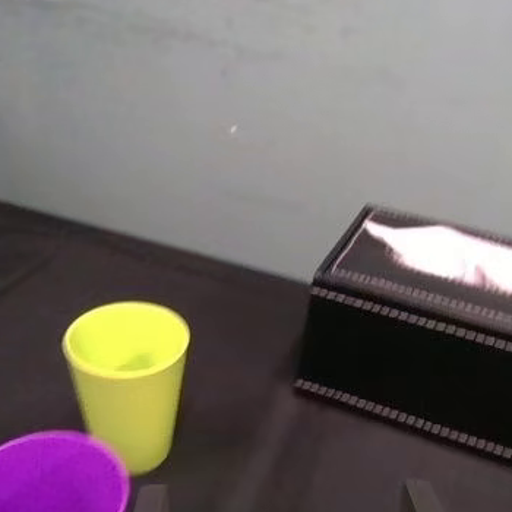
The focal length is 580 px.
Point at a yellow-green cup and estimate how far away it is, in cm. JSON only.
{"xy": [123, 348], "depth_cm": 33.5}
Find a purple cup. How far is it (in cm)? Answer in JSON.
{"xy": [46, 495], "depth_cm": 25.1}
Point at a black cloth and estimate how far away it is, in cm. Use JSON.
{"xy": [283, 480], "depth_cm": 33.4}
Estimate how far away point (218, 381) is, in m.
0.40
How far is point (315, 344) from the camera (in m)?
0.37
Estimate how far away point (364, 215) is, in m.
0.43
